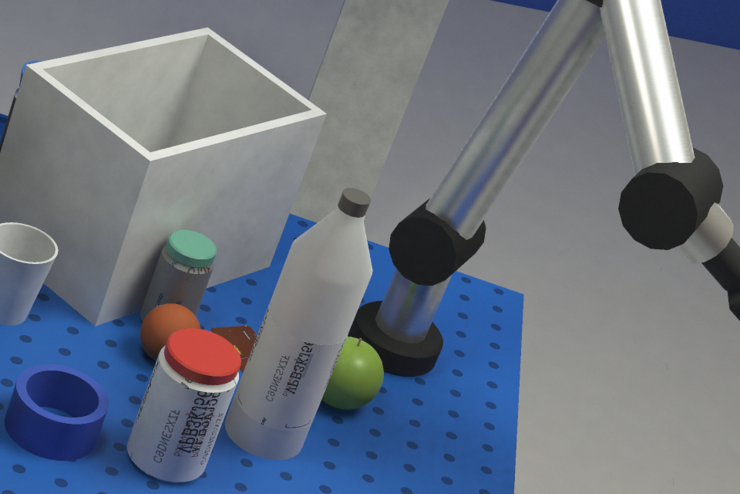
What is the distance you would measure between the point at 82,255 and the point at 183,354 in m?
0.287

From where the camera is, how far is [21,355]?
7.708 feet

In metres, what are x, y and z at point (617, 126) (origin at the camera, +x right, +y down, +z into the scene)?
(0.555, -0.269, 4.954)

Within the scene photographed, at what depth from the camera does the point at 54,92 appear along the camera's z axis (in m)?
2.401

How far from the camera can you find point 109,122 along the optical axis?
7.790ft

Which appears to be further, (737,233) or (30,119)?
(737,233)

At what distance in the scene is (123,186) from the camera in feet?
7.765

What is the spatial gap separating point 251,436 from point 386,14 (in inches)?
63.17

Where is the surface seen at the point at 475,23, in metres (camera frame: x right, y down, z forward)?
(0.249, -0.524, 5.174)

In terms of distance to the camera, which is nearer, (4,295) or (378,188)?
(4,295)

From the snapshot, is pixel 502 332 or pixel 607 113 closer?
pixel 502 332

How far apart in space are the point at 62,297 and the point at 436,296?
0.427 meters

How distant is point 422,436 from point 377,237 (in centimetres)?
171.1

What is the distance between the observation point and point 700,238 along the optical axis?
88.47 inches

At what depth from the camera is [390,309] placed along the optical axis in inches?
100.48

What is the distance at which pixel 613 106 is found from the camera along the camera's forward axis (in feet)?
16.545

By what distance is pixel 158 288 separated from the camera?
2440mm

